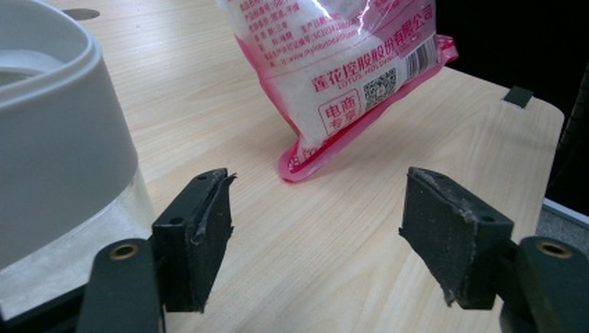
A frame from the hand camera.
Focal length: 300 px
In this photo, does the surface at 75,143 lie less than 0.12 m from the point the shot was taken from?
Yes

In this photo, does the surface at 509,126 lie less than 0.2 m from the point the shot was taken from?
No

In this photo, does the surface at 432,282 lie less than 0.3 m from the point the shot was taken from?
Yes

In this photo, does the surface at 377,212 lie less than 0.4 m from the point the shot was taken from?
Yes

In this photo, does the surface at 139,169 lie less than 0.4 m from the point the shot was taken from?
Yes

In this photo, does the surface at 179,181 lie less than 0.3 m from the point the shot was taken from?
Yes

